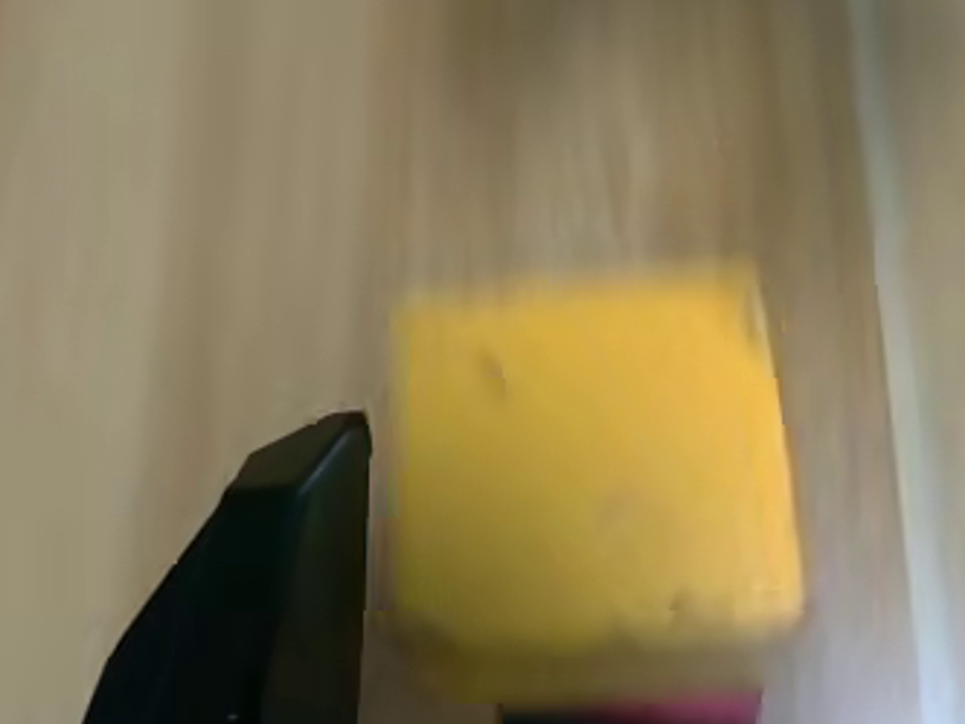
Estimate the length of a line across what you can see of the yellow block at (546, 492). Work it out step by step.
True size ≈ 5.2 cm
Opposite edges: (389, 506), (792, 471)
Apparent size = √((792 − 389)² + (506 − 471)²) = 405 px
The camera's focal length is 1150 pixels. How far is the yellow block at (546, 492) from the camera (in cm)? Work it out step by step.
Distance = focal length × true size / apparent size = 1150 × 5.2 / 405 = 14.8 cm
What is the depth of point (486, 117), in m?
0.28
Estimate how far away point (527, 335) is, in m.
0.15
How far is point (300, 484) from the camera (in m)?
0.10
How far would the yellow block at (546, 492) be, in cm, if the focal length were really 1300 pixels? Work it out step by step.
Distance = focal length × true size / apparent size = 1300 × 5.2 / 405 = 16.7 cm
